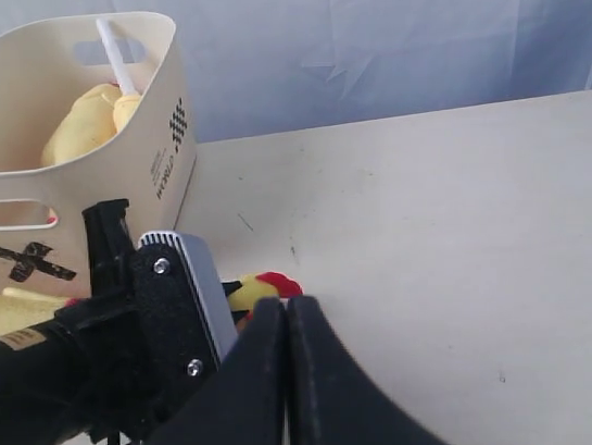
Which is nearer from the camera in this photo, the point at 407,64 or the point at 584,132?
the point at 584,132

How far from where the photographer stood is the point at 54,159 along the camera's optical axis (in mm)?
460

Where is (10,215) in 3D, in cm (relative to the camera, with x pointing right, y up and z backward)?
(-25.9, 0.6, -48.5)

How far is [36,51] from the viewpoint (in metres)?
0.519

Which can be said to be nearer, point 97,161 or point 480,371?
point 97,161

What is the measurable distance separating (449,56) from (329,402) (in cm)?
66.3

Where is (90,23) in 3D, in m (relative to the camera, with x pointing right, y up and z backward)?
(-0.200, 0.194, -0.511)

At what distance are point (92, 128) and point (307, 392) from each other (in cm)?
45.1

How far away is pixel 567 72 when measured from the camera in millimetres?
704

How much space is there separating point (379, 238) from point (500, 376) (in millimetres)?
145

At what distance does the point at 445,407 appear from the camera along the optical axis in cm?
35.0

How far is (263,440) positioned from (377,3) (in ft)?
2.059

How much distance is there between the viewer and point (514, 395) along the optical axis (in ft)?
1.156

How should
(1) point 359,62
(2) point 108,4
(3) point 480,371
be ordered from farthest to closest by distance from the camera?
(1) point 359,62 > (2) point 108,4 > (3) point 480,371

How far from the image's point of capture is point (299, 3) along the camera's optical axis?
0.613m

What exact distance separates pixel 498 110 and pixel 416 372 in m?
0.338

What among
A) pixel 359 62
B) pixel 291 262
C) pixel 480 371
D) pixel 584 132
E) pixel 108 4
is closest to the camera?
pixel 480 371

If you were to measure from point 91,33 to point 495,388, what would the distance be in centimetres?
46.9

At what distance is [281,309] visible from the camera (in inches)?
4.32

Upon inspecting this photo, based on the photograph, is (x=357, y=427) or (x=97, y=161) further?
(x=97, y=161)

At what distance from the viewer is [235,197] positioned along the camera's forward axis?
0.518 meters

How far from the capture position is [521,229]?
453mm

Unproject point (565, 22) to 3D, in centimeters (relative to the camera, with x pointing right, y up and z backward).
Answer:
(32.8, 24.4, -65.3)
